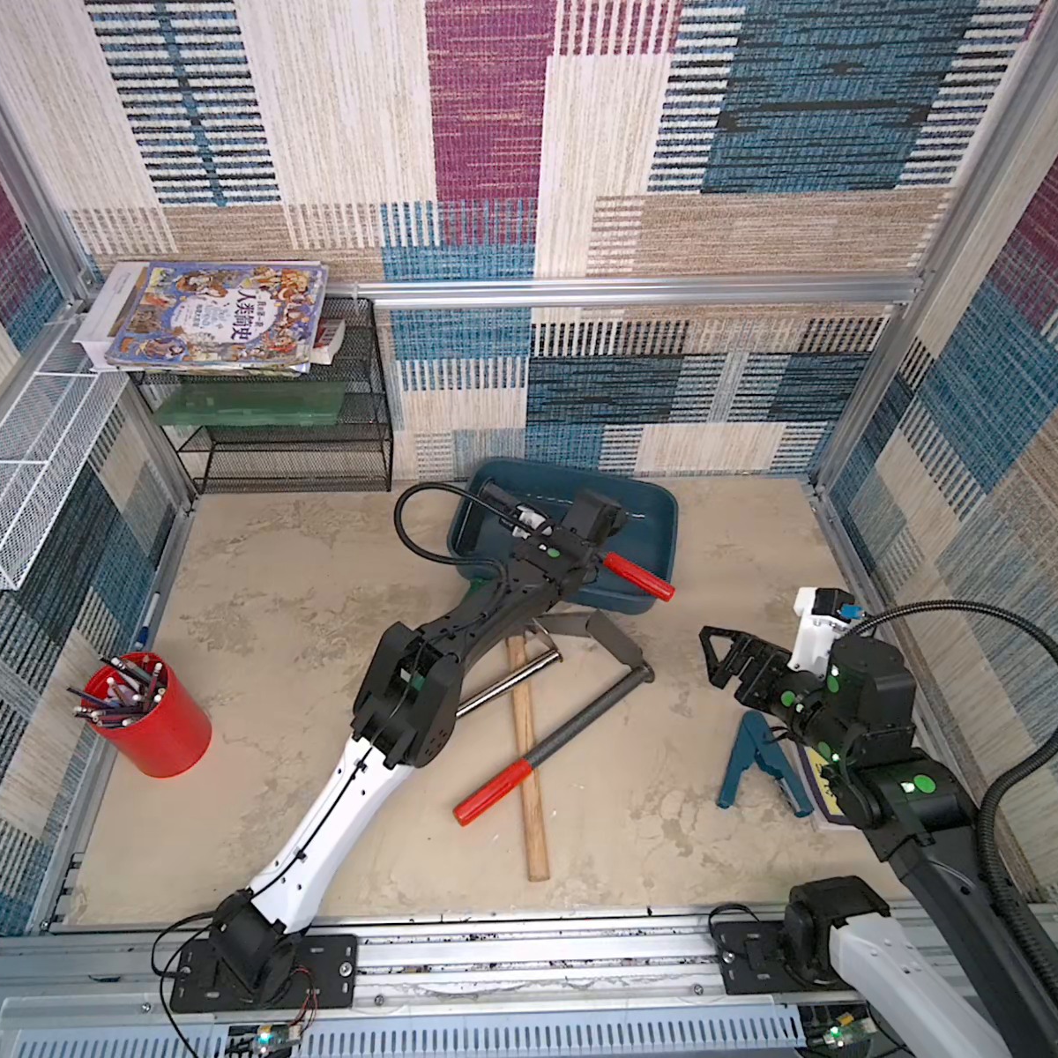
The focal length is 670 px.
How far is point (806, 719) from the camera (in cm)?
64.1
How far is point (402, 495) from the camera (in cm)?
89.5
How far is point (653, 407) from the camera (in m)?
1.16
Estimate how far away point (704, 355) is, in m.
1.08
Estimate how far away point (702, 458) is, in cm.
125.1
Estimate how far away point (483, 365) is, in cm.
108.6
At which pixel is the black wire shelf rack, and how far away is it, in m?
(342, 457), 1.216 m
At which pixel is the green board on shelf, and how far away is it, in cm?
(193, 402), 101.2 cm
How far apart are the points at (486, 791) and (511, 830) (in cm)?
6.4
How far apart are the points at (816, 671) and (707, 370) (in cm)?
58.6
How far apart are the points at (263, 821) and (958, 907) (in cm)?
73.3
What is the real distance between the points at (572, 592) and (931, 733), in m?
0.61
